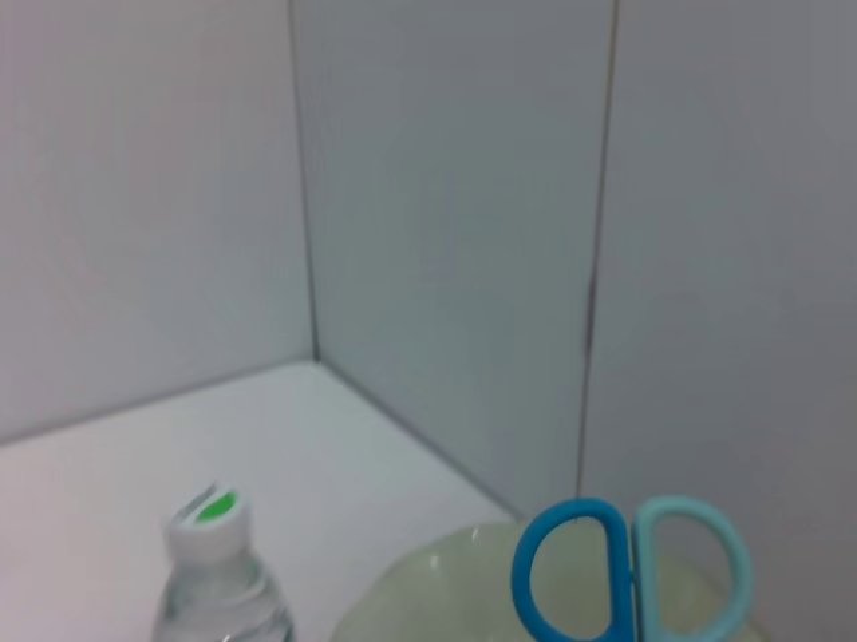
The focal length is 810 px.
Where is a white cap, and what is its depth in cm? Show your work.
Location: (206, 534)
Edges: (173, 558), (247, 503)
Apparent size = √((247 - 173)² + (558 - 503)²) = 92 px
Actual size ≈ 3.4 cm
Depth = focal length × actual size / apparent size = 810 × 3.4 / 92 = 29.9 cm
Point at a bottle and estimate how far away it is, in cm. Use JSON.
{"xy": [221, 594], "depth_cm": 32.3}
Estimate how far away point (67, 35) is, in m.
0.638
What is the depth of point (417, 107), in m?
0.595
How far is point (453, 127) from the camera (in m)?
0.564
